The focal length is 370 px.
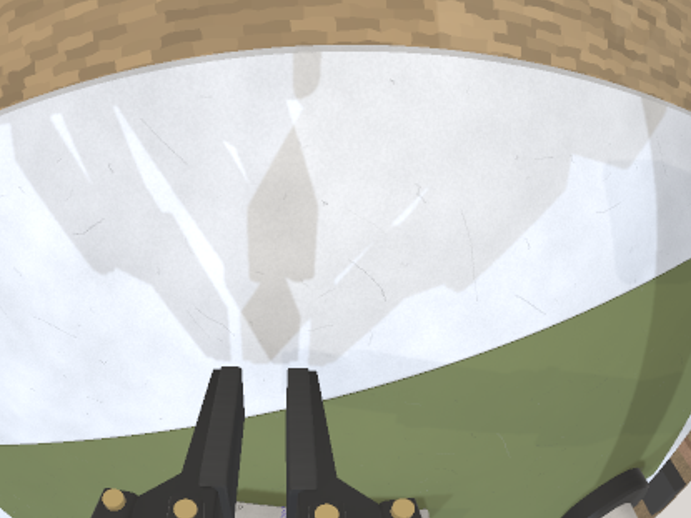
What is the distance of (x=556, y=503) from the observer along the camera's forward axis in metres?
0.207

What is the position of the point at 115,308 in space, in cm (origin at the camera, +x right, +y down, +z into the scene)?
(-7.1, 1.5, 10.0)

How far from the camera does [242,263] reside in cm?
10.0

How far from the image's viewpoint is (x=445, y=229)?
0.339ft

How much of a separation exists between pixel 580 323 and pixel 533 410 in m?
0.046

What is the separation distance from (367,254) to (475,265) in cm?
3.4

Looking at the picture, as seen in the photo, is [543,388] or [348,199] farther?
[543,388]

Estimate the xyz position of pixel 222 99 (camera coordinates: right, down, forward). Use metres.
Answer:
(-0.028, -0.039, 0.081)

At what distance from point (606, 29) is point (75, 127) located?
107.9 cm

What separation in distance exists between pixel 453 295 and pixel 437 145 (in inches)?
1.81

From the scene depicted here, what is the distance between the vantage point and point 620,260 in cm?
11.8

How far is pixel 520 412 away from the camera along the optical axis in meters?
0.144

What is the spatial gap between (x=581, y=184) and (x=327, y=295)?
89 millimetres

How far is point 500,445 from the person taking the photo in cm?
15.3

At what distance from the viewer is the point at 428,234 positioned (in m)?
0.103

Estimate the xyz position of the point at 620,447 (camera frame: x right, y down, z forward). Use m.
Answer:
(0.194, 0.120, 0.186)

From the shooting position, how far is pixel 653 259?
0.121m

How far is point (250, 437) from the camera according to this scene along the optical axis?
130mm

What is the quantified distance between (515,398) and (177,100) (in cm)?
16.0
